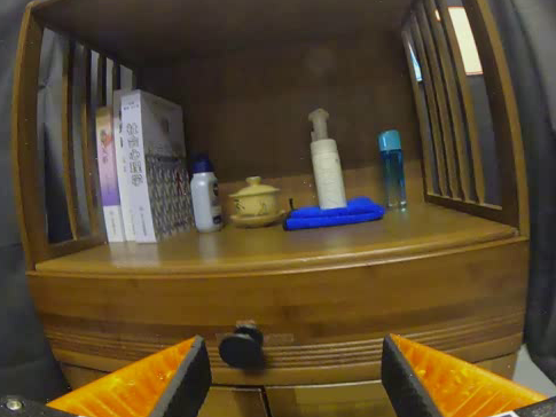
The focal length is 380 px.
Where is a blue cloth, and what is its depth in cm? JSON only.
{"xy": [333, 215], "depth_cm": 50.2}
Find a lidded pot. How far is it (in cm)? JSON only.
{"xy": [256, 201], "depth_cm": 56.1}
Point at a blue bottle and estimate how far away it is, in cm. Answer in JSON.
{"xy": [391, 170], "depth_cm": 57.1}
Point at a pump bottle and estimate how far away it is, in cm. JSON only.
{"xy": [329, 163], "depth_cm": 59.4}
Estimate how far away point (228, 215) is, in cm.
66.9
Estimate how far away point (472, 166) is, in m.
0.40
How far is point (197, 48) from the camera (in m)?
0.65
